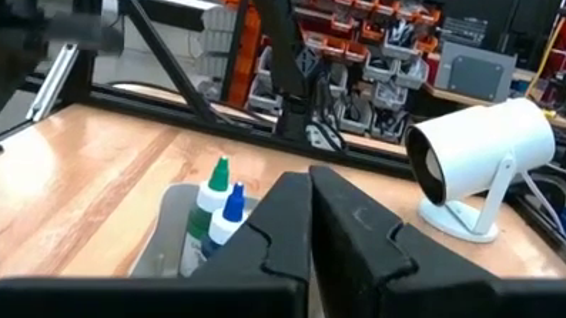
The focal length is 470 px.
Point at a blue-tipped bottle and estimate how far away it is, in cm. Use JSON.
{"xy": [221, 221], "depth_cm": 32.1}
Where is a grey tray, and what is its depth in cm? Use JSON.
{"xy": [161, 255], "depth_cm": 37.0}
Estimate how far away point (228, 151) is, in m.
0.698
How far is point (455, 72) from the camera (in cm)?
224.9
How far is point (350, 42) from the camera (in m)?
2.253
